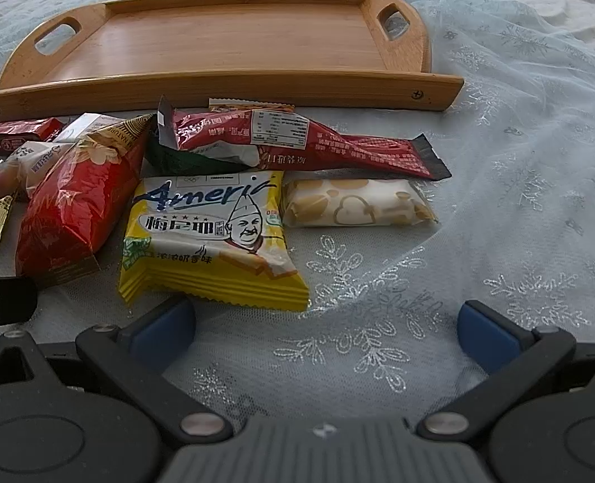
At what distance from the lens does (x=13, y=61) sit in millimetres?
274

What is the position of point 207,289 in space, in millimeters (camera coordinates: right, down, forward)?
(-31, 17, 144)

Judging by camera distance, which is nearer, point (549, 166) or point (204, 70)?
point (549, 166)

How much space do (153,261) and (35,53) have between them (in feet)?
0.986

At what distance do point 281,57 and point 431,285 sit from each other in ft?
0.748

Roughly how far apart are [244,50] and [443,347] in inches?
10.98

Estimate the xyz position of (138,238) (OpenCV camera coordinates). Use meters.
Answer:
(-0.056, 0.000, 0.140)

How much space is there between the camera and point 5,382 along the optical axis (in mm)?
69

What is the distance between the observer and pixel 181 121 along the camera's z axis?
0.611 feet

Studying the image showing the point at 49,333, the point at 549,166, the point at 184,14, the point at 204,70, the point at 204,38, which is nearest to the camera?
the point at 49,333

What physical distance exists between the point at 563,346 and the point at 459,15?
388 mm

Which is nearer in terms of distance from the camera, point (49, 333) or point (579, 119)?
point (49, 333)

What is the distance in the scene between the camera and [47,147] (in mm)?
190

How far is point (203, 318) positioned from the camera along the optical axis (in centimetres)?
14.6

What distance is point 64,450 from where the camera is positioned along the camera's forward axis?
4.9 cm

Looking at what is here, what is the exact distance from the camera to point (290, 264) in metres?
0.146

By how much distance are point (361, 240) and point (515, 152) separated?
0.389ft

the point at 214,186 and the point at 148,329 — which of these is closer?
the point at 148,329

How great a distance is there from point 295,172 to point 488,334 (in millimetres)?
118

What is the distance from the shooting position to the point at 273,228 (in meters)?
0.159

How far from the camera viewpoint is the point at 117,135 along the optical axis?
16.7 cm

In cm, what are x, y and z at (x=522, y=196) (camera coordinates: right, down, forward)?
(11.1, -2.0, 18.5)

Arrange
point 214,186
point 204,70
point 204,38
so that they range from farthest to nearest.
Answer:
point 204,38 > point 204,70 > point 214,186
